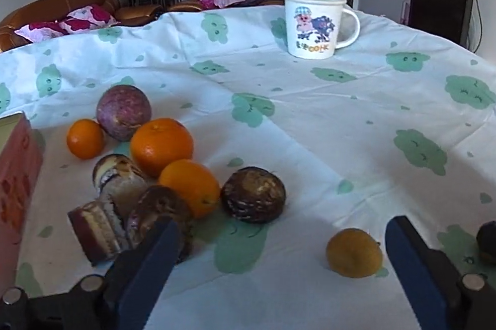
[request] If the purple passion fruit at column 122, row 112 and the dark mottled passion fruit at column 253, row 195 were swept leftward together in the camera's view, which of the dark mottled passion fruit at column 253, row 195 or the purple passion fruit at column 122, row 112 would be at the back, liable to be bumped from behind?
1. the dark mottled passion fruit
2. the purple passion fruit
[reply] 1.
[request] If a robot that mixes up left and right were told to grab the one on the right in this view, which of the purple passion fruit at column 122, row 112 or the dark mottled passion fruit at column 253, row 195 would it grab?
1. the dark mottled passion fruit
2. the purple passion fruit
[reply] 2.
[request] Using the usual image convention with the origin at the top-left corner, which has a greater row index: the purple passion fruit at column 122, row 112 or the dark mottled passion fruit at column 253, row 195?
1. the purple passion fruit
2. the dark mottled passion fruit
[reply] 2.
